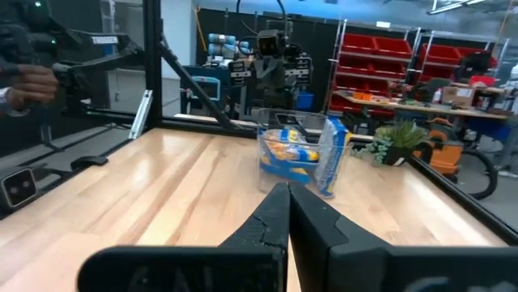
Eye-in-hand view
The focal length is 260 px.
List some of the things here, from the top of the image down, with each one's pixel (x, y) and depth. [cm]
metal shelving rack: [432, 35], 378.8 cm
red storage bin: [354, 43], 362.8 cm
red storage bin: [398, 48], 357.1 cm
red storage bin: [463, 51], 365.7 cm
red storage bin: [437, 53], 366.9 cm
red storage bin: [354, 65], 370.7 cm
red storage bin: [381, 68], 366.0 cm
red storage bin: [430, 71], 370.9 cm
red storage bin: [490, 81], 347.0 cm
red storage bin: [342, 82], 383.5 cm
red storage bin: [377, 88], 371.4 cm
cardboard box: [462, 97], 310.3 cm
blue bin: [498, 130], 301.4 cm
green potted plant: [392, 145], 63.2 cm
clear plastic bin: [310, 149], 43.9 cm
orange vacuum cleaner: [443, 151], 258.8 cm

